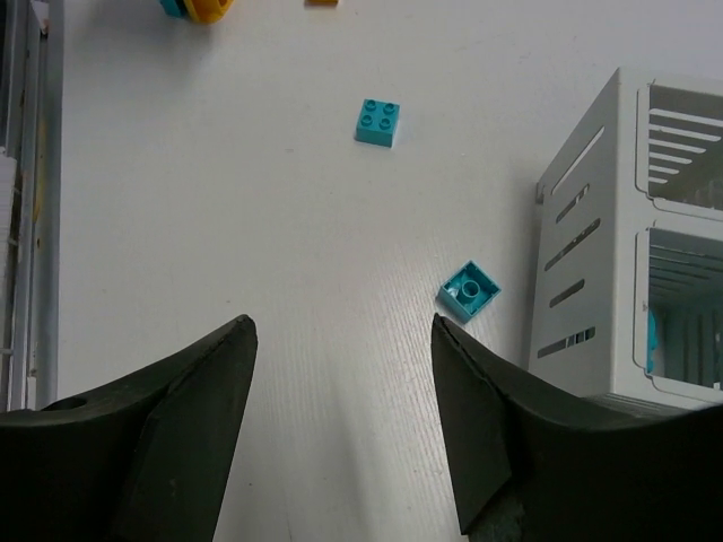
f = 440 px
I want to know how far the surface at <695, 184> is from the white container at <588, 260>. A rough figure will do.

136 mm

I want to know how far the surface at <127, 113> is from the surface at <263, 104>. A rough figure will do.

129 mm

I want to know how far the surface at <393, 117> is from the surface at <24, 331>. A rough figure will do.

350 mm

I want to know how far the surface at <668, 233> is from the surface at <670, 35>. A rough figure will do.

328 mm

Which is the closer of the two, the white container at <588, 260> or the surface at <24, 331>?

the white container at <588, 260>

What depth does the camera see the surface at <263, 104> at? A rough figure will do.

409 mm

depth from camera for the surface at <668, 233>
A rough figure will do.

220 mm

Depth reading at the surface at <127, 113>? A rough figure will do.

410 mm

